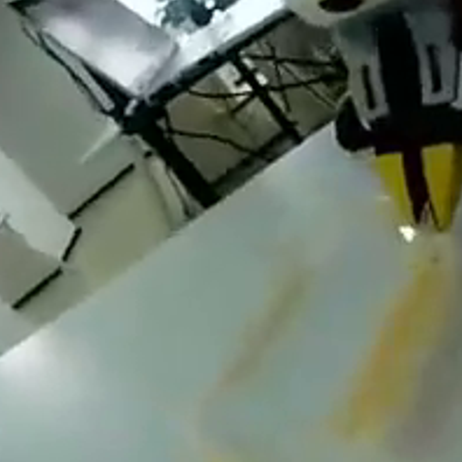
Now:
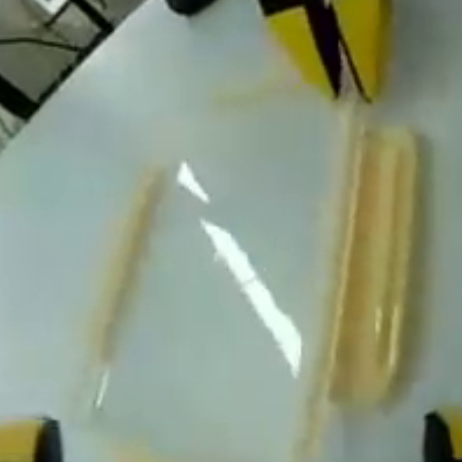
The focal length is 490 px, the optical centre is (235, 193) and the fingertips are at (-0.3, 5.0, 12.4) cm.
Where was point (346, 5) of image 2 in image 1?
[431, 156]
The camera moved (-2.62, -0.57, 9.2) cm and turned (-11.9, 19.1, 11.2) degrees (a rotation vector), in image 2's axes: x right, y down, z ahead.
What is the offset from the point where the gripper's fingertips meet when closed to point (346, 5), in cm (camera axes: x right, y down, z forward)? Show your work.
In image 1: (431, 156)
Lens distortion: too large to triangulate
Depth ≈ 18.7 cm
Right of the camera ≈ 4.6 cm
Down from the camera ≈ -7.7 cm
From the fingertips = (right, down, depth) - fingertips = (4.6, -7.7, 18.7) - (-0.3, 5.0, 12.4) = (4.9, -12.7, 6.3) cm
If I closed now, would that point be between the fingertips? no
